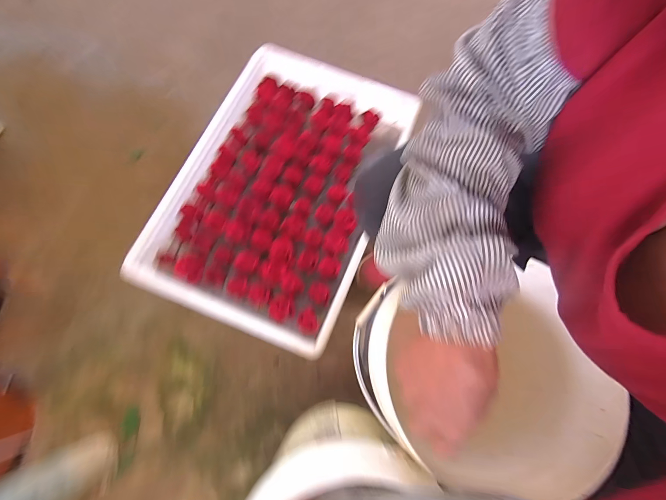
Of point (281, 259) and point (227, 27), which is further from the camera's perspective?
point (227, 27)

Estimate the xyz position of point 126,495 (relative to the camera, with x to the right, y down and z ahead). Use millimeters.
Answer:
(-435, 516, 598)

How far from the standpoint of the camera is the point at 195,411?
0.637 meters

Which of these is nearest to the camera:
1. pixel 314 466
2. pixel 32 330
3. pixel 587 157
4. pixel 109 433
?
pixel 587 157

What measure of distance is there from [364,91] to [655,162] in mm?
632

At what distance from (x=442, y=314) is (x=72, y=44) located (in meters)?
1.508

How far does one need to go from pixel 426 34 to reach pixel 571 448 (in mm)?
1208

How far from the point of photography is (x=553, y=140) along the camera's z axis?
25.0 centimetres

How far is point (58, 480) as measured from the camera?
0.497 m

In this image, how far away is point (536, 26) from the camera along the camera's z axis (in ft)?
0.675

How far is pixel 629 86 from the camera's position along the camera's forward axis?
0.584 ft

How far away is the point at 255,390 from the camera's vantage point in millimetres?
651

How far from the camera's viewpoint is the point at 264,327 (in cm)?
55.5

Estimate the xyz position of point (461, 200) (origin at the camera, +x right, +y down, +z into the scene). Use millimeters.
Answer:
(103, -39, 228)

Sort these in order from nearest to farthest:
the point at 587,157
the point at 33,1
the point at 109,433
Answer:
the point at 587,157 → the point at 109,433 → the point at 33,1

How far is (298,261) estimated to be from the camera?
0.618 m

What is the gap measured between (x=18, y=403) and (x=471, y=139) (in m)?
0.990

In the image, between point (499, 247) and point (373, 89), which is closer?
point (499, 247)

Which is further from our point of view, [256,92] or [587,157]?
[256,92]

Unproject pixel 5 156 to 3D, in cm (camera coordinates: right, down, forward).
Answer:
(-93.5, -26.7, 81.4)

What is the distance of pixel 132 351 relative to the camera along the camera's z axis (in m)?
0.655

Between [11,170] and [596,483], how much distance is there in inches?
54.26

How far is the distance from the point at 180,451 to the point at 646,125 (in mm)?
865
